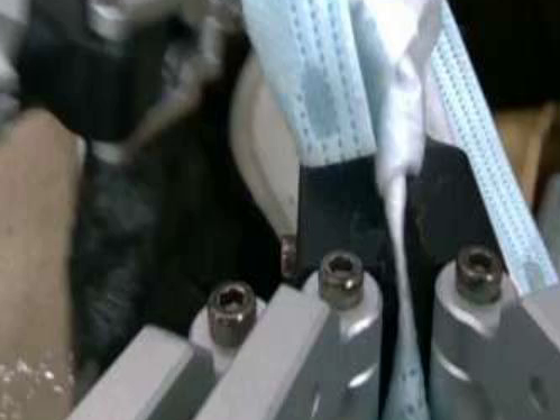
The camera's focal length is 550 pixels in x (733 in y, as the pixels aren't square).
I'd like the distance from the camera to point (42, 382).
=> 539mm.
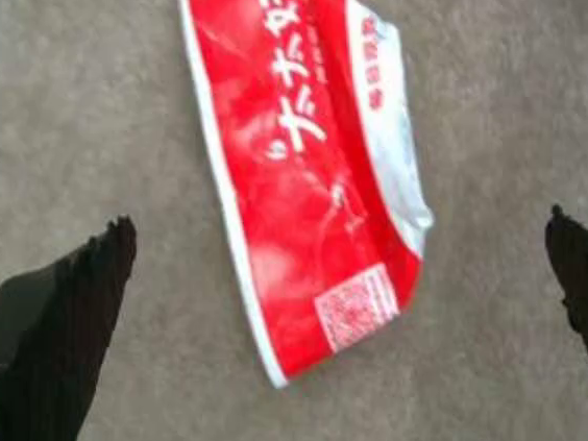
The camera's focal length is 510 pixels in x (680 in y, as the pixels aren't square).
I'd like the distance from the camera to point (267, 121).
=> 242mm.
